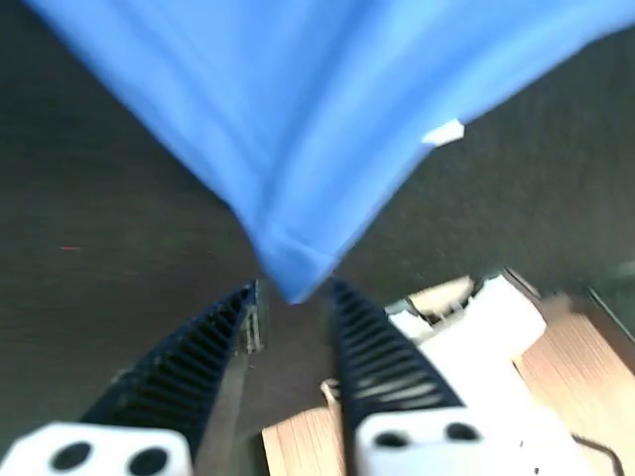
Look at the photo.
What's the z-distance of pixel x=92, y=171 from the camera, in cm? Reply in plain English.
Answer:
The camera sees pixel x=92, y=171 at a depth of 15.4 centimeters.
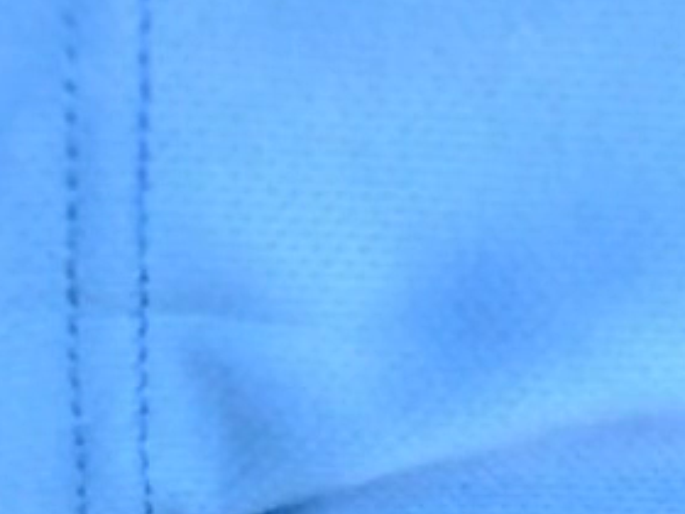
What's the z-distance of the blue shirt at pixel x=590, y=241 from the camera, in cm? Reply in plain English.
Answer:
The camera sees the blue shirt at pixel x=590, y=241 at a depth of 12.1 centimeters.
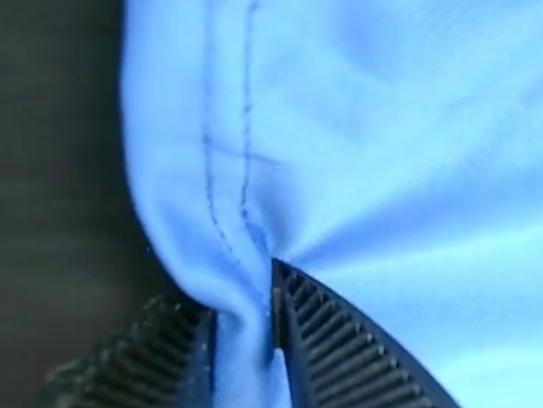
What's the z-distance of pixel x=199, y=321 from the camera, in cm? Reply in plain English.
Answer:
The camera sees pixel x=199, y=321 at a depth of 10.8 centimeters.
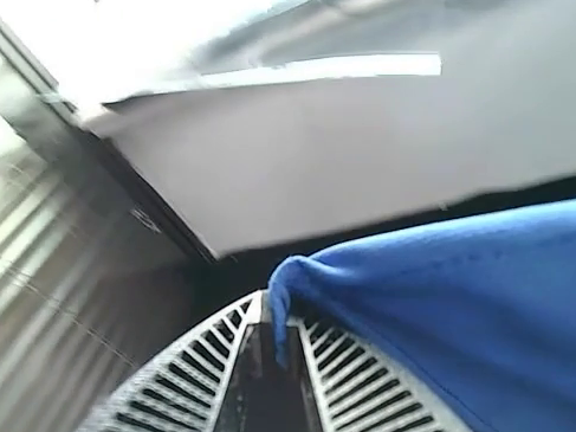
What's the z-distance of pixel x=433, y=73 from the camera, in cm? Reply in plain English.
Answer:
The camera sees pixel x=433, y=73 at a depth of 49.5 centimeters.
